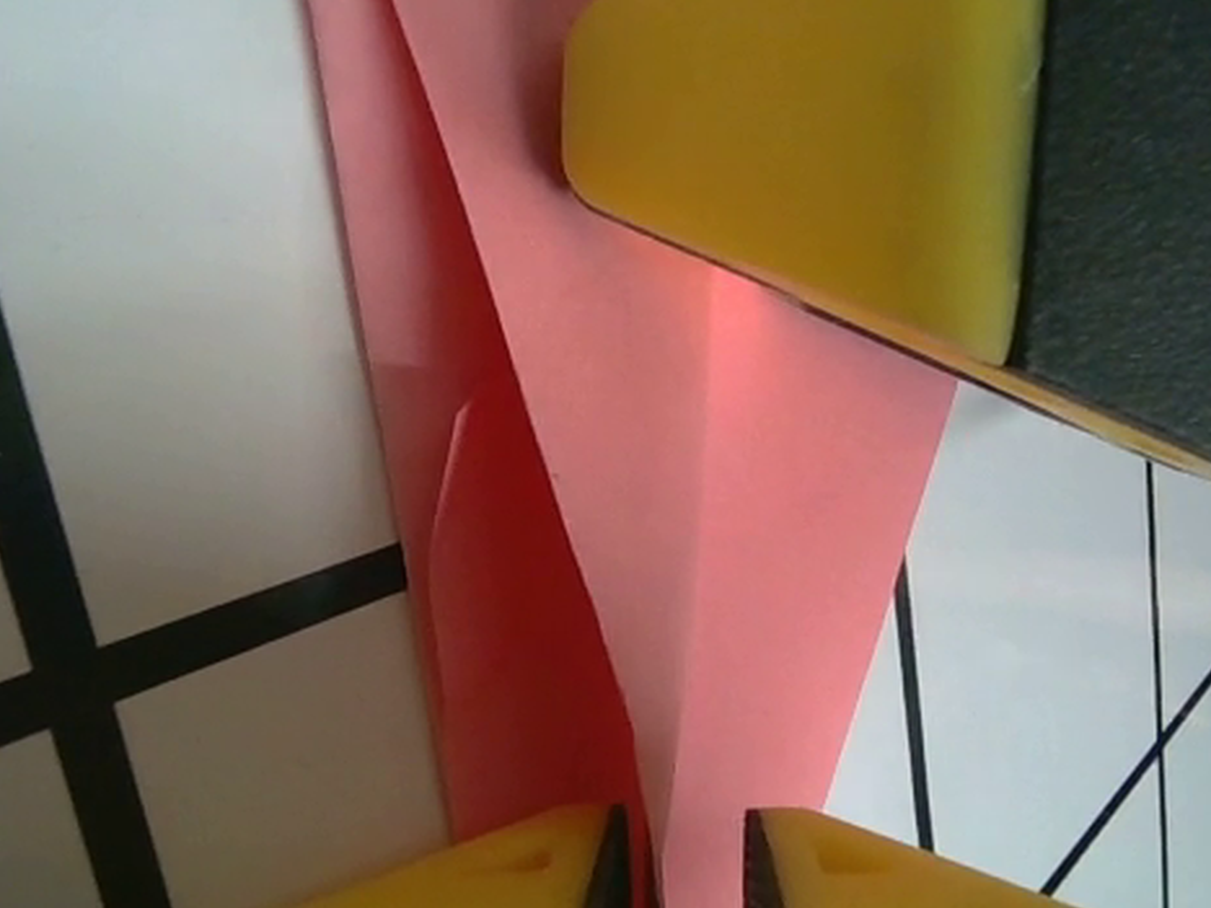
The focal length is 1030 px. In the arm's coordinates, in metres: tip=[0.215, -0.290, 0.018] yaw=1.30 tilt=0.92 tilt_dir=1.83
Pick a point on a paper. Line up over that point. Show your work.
Paper: pixel (730, 474)
Going straight down, the gripper lands at: (620, 828)
Gap right in the picture ≈ 0.020 m
Gap up in the picture ≈ 0.034 m
Picture right, in the arm's axes = (cos(yaw), sin(yaw)) = (cos(1.30), sin(1.30)) = (0.267, 0.964)
Picture up, in the arm's axes = (-sin(yaw), cos(yaw)) = (-0.964, 0.267)
Move = gap right × picture right + gap up × picture up = 0.020 × (0.267, 0.964) + 0.034 × (-0.964, 0.267) = (-0.027, 0.028) m
New position = tip + move = (0.215, -0.290) + (-0.027, 0.028) = (0.188, -0.262) m
Length of the move = √((-0.027)² + 0.028²) = 0.039 m
Lined up to begin with (within 0.02 m)? 0.039 ≥ 0.02, so no
